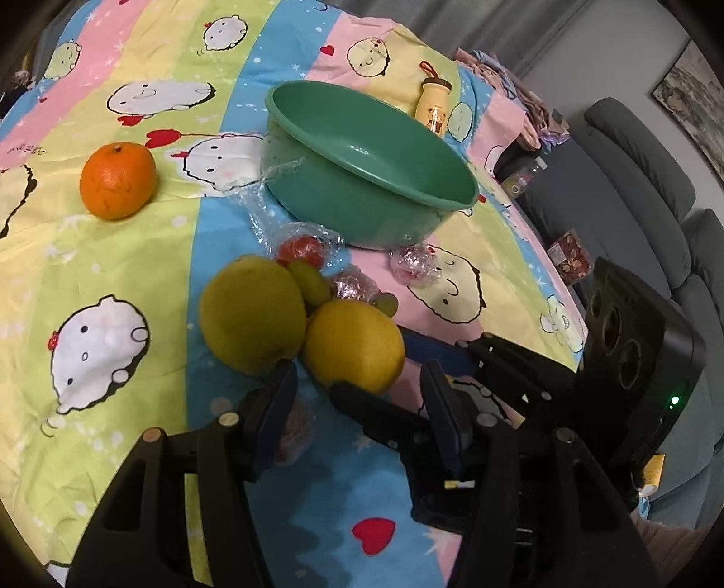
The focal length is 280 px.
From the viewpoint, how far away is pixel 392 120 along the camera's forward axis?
279 millimetres

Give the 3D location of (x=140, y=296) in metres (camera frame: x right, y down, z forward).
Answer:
(-0.131, 0.000, 0.124)

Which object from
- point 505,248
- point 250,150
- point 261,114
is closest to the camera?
point 250,150

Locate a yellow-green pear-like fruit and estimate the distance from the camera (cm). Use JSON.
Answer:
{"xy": [250, 314], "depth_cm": 11.1}

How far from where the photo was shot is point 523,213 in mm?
705

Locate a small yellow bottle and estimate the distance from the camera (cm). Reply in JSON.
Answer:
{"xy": [433, 106], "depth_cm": 45.0}

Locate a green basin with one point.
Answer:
(372, 167)

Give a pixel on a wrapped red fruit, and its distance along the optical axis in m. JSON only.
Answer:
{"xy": [294, 437], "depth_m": 0.107}

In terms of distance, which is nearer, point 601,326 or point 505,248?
point 601,326

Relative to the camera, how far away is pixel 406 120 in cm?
27.7

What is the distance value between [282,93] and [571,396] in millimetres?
306

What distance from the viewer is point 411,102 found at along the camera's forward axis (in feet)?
1.602

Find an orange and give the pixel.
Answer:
(118,180)

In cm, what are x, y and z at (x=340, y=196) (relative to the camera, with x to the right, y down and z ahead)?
(-1.5, -6.2, 16.5)

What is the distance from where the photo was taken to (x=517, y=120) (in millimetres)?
563

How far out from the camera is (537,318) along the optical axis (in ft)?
1.048

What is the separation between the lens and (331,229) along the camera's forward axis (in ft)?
0.636

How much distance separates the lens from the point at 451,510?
2.76 inches

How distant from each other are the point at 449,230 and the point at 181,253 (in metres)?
0.285

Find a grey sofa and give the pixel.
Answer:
(652, 180)

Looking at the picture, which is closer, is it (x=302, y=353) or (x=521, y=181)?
(x=302, y=353)

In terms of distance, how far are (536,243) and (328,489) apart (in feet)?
2.260

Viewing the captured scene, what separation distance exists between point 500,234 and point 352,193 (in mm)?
343
